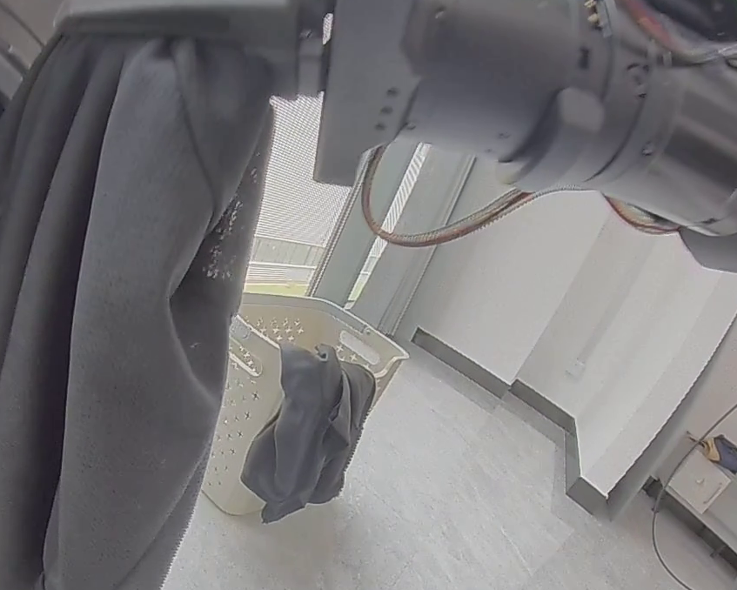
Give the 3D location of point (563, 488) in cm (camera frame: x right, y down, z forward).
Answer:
(82.8, 72.6, 175.0)

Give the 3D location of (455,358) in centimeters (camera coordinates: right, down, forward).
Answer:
(46.4, 32.4, 246.1)

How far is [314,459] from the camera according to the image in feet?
2.184

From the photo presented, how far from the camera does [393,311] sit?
2.299m

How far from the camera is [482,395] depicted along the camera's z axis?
2330 mm

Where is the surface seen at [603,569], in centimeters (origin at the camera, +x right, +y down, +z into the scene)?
(82.1, 81.0, 129.1)

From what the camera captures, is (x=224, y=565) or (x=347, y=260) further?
(x=347, y=260)

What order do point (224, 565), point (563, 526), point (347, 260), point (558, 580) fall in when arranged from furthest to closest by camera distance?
point (347, 260) > point (563, 526) > point (558, 580) > point (224, 565)

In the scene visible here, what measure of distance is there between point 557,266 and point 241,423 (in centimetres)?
199.5

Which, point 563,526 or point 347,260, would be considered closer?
point 563,526

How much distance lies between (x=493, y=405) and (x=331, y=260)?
107.0 cm

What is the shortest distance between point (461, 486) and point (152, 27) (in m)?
1.403

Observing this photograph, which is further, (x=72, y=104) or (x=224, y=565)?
(x=224, y=565)

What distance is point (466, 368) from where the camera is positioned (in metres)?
2.463

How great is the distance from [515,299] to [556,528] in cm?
120.2

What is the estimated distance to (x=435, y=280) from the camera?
239.6cm

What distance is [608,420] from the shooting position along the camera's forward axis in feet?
6.375

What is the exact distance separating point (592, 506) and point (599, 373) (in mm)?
1048

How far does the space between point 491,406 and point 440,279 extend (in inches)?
26.33

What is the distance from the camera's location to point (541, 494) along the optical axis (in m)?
1.569

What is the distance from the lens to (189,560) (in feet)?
1.931

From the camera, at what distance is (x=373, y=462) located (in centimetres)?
118.1

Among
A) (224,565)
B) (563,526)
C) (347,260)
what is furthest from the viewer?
(347,260)
